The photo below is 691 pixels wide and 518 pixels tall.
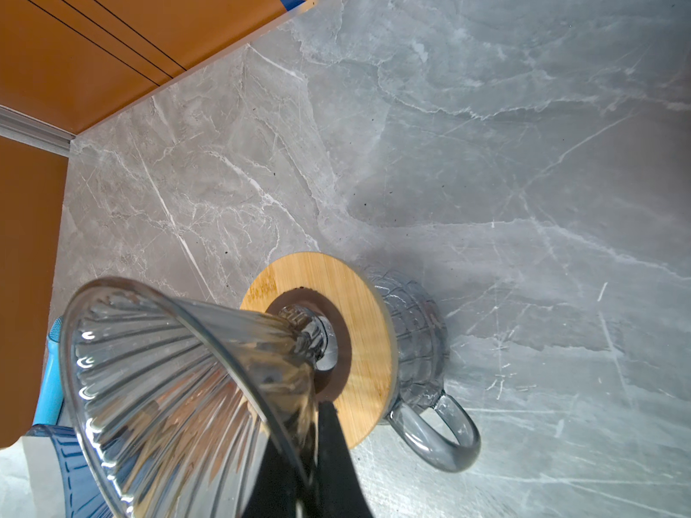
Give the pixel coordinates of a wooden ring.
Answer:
[357, 314]

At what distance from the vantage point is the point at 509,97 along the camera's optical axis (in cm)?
23.0

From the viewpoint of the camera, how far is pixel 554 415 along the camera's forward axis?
0.20 meters

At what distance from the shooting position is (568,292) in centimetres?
20.6

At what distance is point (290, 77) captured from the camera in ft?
1.05

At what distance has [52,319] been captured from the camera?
51.7 cm

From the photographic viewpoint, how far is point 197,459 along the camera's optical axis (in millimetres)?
121

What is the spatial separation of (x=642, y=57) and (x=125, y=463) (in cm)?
34.9

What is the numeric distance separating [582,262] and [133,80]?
642mm

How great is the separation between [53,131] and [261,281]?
758 mm

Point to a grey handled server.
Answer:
(424,354)

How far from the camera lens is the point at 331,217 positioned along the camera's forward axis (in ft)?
0.92

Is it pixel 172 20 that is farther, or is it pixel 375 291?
pixel 172 20

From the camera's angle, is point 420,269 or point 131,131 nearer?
point 420,269

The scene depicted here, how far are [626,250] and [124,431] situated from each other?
0.28m

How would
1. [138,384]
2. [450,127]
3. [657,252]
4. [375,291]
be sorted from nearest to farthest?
[138,384], [375,291], [657,252], [450,127]

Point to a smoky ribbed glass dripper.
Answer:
(178, 381)

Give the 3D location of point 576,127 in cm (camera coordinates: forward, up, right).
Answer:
(21.2, 8.3, 15.3)

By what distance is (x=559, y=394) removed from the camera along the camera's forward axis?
0.20 m

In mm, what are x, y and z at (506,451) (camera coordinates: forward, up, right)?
(211, -120, 105)
